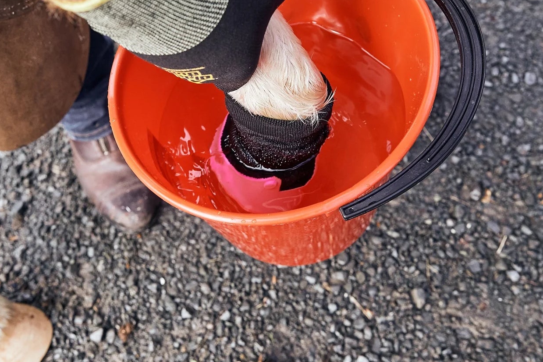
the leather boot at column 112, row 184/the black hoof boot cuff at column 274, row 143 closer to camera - The black hoof boot cuff.
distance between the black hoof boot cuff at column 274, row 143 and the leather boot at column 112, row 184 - 13.2 inches.
